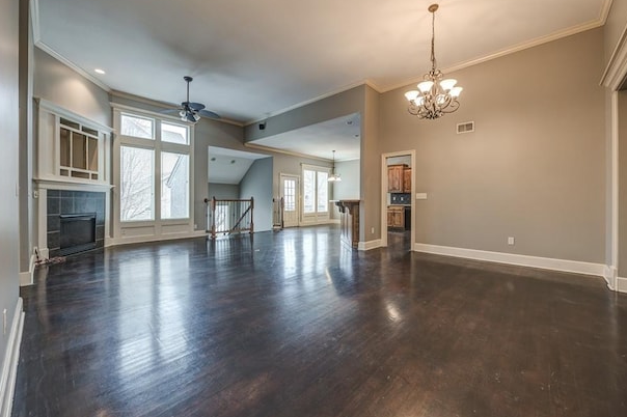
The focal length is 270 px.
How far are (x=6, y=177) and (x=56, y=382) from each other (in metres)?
1.32

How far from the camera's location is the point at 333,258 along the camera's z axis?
4924mm

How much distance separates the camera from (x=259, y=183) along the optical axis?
10.8 metres

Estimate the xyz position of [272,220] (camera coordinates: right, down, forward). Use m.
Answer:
(-1.52, 0.44, 10.12)

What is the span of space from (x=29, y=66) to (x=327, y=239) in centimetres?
612

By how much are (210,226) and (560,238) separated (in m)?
8.34

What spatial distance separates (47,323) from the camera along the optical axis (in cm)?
241

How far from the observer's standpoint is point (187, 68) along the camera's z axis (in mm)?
5012

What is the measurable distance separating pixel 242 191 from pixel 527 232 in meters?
10.1

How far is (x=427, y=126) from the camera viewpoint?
5227mm

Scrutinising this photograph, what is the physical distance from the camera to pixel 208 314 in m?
2.59

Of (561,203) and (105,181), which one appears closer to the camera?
(561,203)

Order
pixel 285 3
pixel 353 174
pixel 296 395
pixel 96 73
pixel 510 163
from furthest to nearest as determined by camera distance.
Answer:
pixel 353 174 → pixel 96 73 → pixel 510 163 → pixel 285 3 → pixel 296 395

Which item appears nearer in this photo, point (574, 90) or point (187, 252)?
point (574, 90)

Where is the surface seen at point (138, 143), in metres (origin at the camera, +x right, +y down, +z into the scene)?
(-4.23, -1.57, 6.59)

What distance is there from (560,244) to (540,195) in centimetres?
76

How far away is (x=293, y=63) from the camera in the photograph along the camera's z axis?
4773 millimetres

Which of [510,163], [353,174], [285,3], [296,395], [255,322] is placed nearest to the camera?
[296,395]

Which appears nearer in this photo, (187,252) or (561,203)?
(561,203)

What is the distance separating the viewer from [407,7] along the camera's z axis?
3.33m

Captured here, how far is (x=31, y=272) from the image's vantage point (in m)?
3.54

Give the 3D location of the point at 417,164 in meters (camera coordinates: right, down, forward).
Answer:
(2.10, -0.89, 5.37)

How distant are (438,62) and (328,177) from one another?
7651mm
